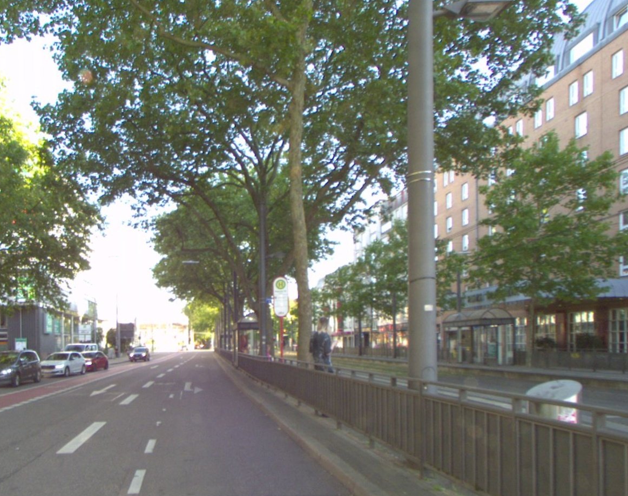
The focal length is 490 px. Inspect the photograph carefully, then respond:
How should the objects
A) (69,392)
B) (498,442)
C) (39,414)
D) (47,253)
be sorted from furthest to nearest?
(47,253) > (69,392) > (39,414) > (498,442)

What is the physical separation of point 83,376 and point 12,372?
7411 millimetres

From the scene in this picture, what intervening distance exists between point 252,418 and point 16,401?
8.60 meters

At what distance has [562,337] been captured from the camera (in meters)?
45.5

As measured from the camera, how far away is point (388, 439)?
5822 millimetres

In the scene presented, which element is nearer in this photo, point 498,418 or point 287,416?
point 498,418

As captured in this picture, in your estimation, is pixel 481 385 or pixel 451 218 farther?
pixel 451 218

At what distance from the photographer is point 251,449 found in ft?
24.0

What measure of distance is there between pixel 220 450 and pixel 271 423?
94.0 inches

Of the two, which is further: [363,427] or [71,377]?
[71,377]

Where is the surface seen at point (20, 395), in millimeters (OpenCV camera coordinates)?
(-10462, 5064, 15158)

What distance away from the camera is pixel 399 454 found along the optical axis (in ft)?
18.1

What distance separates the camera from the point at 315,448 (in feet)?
22.8

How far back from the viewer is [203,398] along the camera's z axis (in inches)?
566

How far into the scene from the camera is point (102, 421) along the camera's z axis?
31.6 ft

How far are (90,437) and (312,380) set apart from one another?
14.1 ft

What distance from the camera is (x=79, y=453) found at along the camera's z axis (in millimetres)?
6640

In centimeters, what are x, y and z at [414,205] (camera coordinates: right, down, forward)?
(96, -39, 589)

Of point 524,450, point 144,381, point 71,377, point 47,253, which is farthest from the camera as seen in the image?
point 47,253

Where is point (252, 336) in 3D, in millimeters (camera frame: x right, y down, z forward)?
(-3420, 4749, 26730)

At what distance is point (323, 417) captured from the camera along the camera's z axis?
8.53 meters

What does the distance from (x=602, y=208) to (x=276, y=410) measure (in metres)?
20.8

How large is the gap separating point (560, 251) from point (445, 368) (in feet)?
25.3
